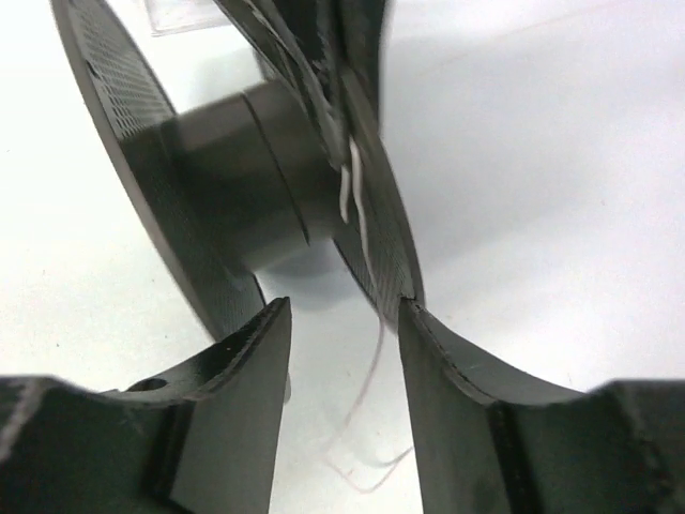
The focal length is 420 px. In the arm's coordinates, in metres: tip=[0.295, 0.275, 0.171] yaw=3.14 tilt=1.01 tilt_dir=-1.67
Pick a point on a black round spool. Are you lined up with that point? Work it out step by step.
Black round spool: pixel (231, 184)
Going straight down, the gripper lands at: (311, 302)
Error right in the image ≈ -0.042 m
Error up in the image ≈ 0.048 m
Image right, in the arm's axes = (cos(yaw), sin(yaw)) = (cos(3.14), sin(3.14)) = (-1.000, 0.002)
Image up, in the arm's axes = (-sin(yaw), cos(yaw)) = (-0.002, -1.000)
Move = error right · image right + error up · image up = -0.042 · (-1.000, 0.002) + 0.048 · (-0.002, -1.000) = (0.042, -0.048) m
New position = tip + move = (0.295, 0.275) + (0.042, -0.048) = (0.337, 0.227) m
Length of the move = √(0.042² + (-0.048)²) = 0.064 m
Lined up (within 0.02 m)? 0.064 ≥ 0.02, so no
